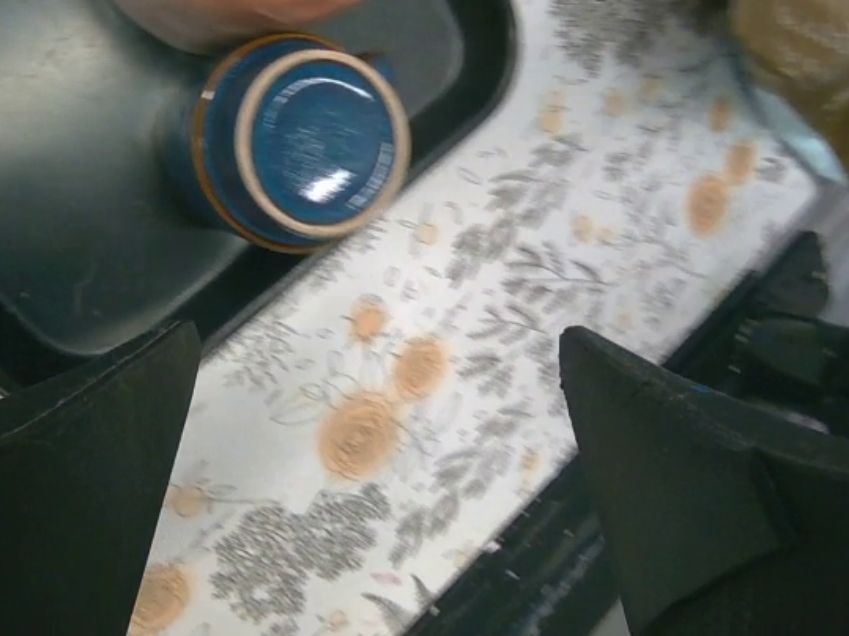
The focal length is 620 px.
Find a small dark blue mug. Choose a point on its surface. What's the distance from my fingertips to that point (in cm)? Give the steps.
Where the fingertips would meet: at (377, 338), depth ≈ 14.9 cm
Small dark blue mug: at (285, 155), depth ≈ 16.3 cm
Forward = object depth − fingertip depth = 16.3 − 14.9 = 1.4 cm
Right of the fingertips ≈ -2.4 cm
Down from the fingertips ≈ -4.7 cm
Total distance = √(forward² + right² + down²) = √(1.4² + (-2.4)² + (-4.7)²) = 5.5 cm
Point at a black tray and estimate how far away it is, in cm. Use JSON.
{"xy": [43, 246], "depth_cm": 20.8}
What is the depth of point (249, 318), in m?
0.23
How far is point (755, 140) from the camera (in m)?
0.40
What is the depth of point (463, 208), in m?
0.29
